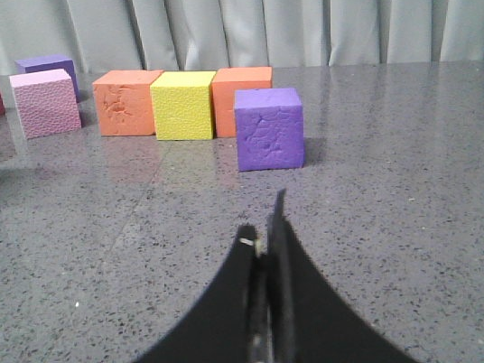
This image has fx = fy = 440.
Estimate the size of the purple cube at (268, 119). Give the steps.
True size ≈ 7.6 cm
Edges: (267, 88), (272, 168)
Apparent size = sqrt((272 - 267)^2 + (168 - 88)^2) = 80 px
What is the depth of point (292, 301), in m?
0.078
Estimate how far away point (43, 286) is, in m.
0.264
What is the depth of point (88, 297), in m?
0.253
